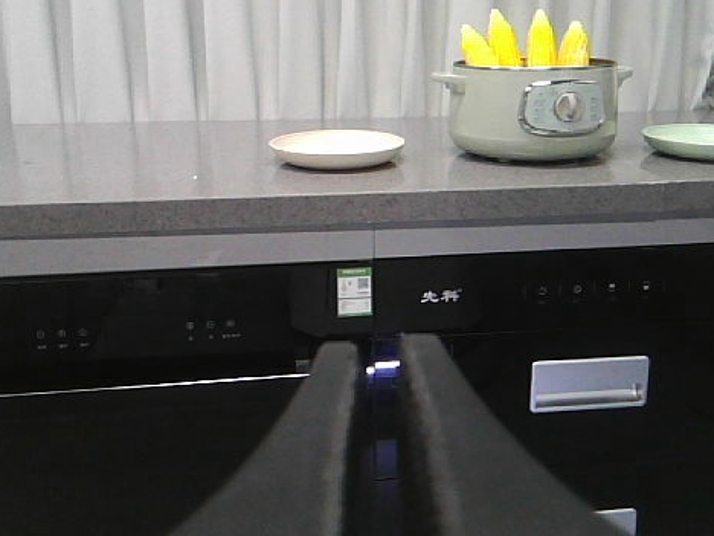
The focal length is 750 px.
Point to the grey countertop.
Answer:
[89, 177]

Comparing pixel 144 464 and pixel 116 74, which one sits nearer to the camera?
pixel 144 464

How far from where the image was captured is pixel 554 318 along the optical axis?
100.9cm

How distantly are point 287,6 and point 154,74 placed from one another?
28.9cm

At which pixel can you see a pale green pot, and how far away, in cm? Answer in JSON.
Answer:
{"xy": [533, 116], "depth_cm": 99.6}

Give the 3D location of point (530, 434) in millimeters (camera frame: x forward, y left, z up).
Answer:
(1063, -237, -226)

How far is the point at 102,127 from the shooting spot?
1.428 metres

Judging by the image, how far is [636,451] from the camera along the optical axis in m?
1.088

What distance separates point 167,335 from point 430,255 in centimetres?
34.4

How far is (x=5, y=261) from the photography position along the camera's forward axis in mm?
912

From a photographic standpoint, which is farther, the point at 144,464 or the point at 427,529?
the point at 144,464

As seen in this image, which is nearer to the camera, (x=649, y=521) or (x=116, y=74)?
(x=649, y=521)

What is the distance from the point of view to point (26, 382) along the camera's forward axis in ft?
3.159

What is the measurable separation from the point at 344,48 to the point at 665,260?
0.761 meters

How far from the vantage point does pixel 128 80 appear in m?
1.478

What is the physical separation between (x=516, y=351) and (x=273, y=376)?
32.0 centimetres

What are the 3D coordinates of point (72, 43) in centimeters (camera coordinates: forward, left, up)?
(144.2, 54.4, 43.0)

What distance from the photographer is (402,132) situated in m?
1.327

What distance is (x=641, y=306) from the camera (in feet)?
3.331
